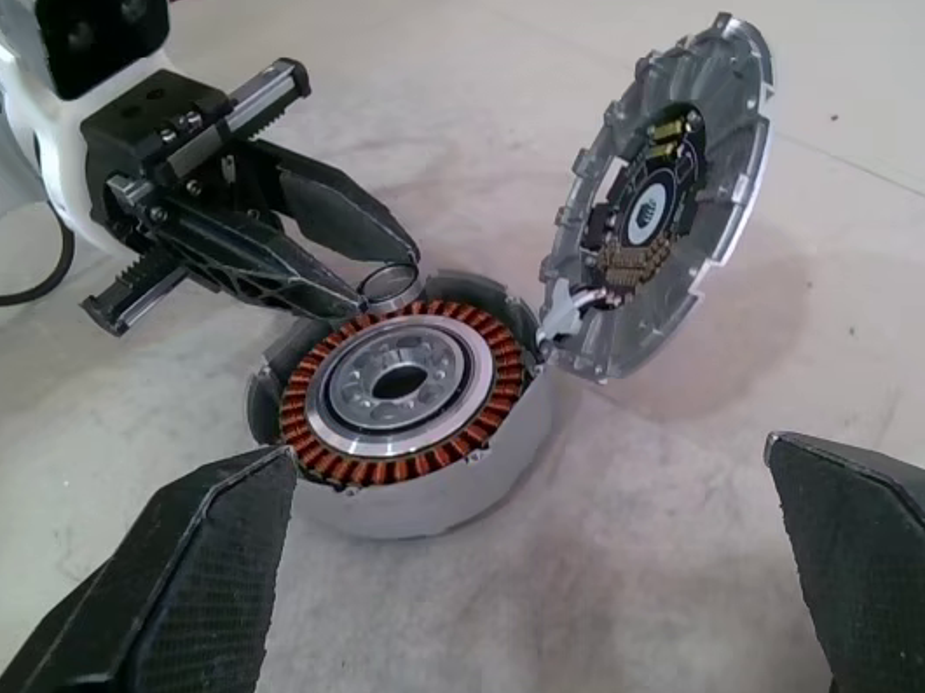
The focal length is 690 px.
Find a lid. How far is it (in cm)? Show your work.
Pixel: (662, 198)
Opposite edges: (577, 374), (738, 20)
Apparent span = sqrt((738 - 577)^2 + (374 - 20)^2) = 389 px
True span ≈ 8.7 cm
Distance from the camera = focal length * true span / apparent span = 690 * 8.7 / 389 = 15.4 cm
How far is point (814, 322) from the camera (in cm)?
23.2
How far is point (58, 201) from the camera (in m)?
0.216
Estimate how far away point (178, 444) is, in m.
0.258
